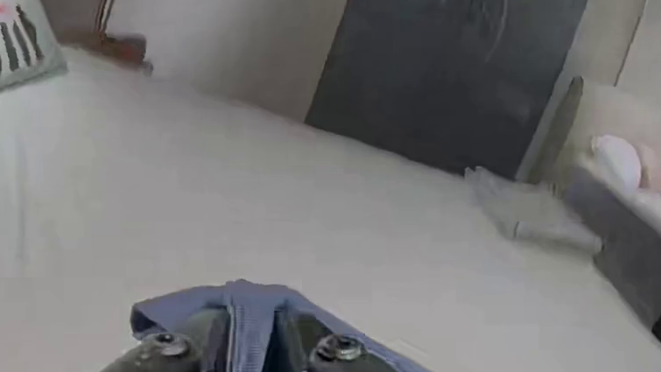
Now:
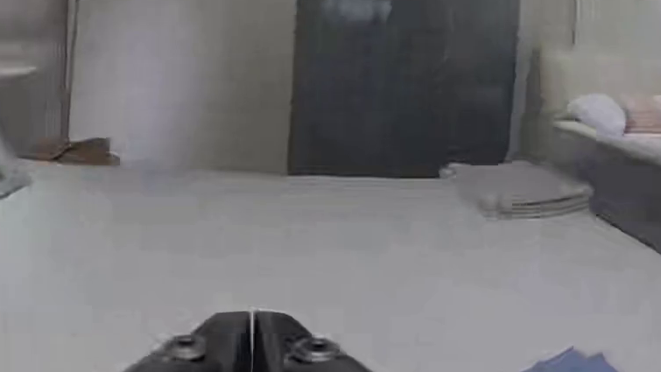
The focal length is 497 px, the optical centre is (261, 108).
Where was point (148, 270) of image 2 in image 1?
[174, 197]
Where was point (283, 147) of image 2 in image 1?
[309, 95]
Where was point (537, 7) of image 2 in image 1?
[592, 36]
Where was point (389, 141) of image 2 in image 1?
[410, 116]
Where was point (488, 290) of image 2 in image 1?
[488, 310]
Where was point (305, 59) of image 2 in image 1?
[354, 12]
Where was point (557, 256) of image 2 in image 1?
[553, 295]
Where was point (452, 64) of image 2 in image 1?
[493, 62]
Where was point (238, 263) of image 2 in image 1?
[262, 213]
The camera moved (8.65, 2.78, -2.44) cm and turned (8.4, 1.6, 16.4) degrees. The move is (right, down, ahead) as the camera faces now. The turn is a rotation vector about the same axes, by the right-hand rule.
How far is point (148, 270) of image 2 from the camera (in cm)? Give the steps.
Match in image 1: (174, 197)
Lens distortion: too large to triangulate
Depth by eye: about 77.8 cm
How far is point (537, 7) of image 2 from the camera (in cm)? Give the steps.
Match in image 1: (592, 36)
Lens distortion: too large to triangulate
Depth by eye: about 288.9 cm
